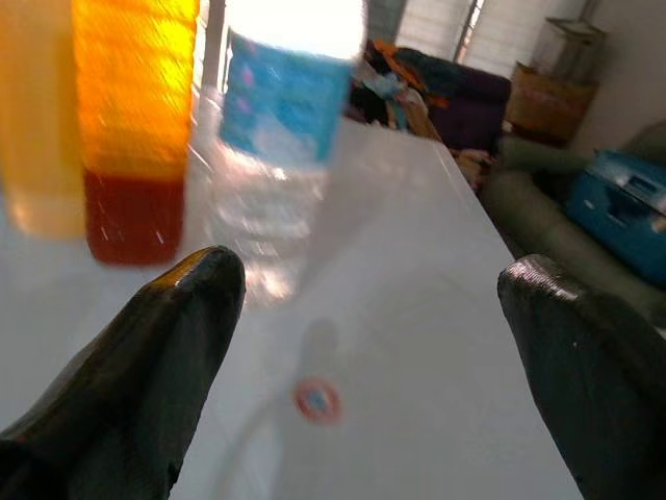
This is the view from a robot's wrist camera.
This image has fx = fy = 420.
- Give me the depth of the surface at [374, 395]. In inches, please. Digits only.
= 8.6
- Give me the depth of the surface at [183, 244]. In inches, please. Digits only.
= 11.6
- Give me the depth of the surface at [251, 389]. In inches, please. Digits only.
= 8.0
